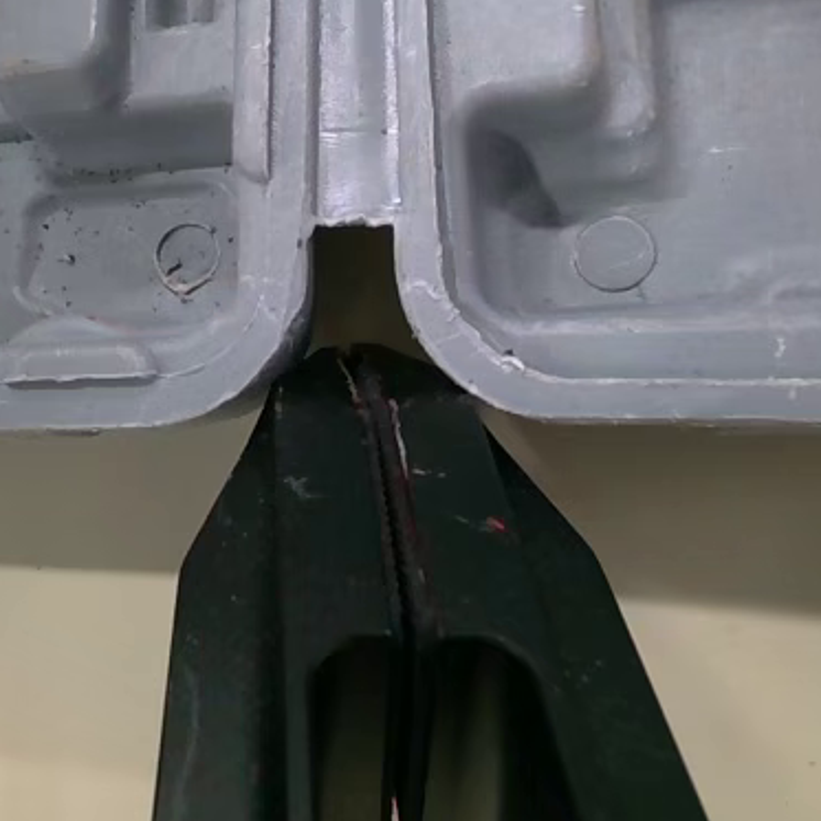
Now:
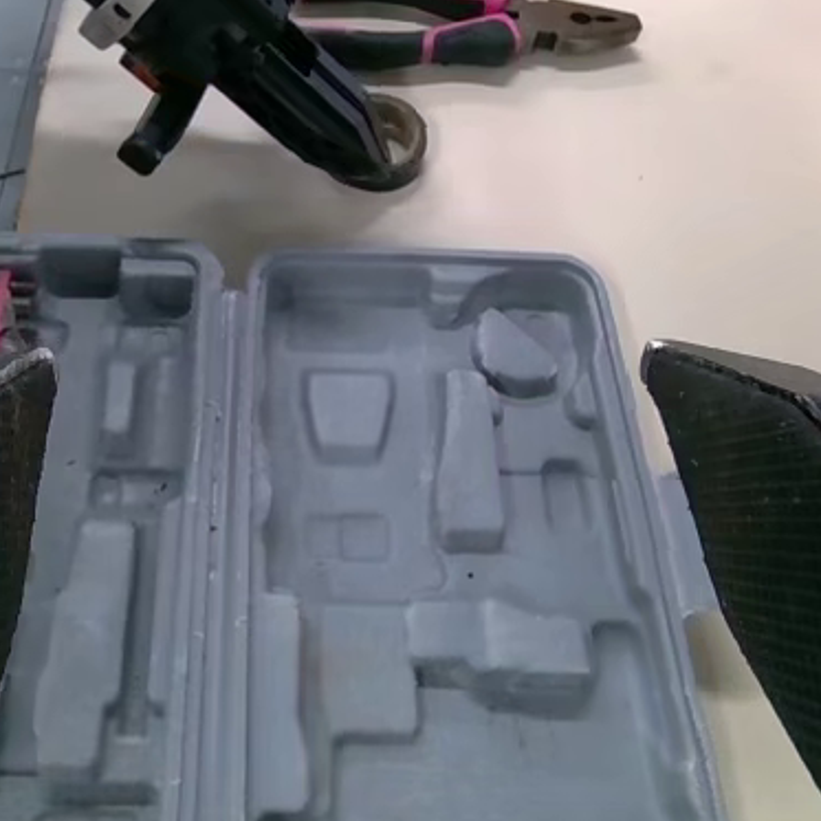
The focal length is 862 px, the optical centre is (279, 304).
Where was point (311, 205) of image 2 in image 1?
out of view
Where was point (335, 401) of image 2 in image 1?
out of view
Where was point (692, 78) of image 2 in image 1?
out of view
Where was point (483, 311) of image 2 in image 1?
out of view
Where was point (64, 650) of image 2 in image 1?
out of view
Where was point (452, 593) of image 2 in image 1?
out of view
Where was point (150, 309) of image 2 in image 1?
out of view
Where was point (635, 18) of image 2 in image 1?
out of view
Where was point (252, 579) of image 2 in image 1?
out of view
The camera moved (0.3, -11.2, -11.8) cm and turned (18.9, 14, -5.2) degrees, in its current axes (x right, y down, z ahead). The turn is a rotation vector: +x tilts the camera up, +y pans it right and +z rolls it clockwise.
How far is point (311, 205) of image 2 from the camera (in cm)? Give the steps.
Match in image 1: out of view, so can't triangulate
Depth by eye ~ 32.7 cm
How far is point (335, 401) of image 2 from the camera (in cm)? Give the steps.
Match in image 1: out of view, so can't triangulate
Depth by eye ~ 27.5 cm
